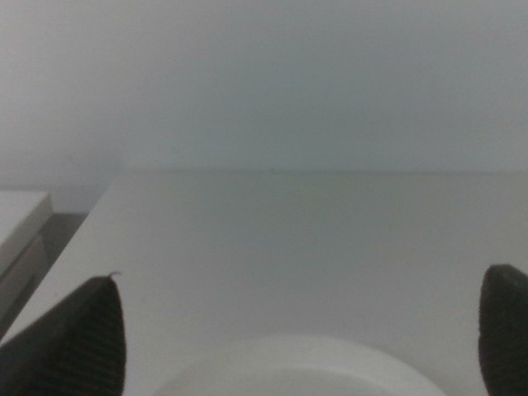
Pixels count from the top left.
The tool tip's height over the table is 0.200 m.
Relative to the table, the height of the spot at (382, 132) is 0.049 m.
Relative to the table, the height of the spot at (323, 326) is 0.000 m.
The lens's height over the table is 0.277 m.
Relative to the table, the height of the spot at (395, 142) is 0.038 m.
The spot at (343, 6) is 0.181 m above the table.
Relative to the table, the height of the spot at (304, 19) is 0.169 m.
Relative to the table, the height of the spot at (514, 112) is 0.070 m.
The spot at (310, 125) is 0.056 m above the table.
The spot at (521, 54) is 0.132 m above the table.
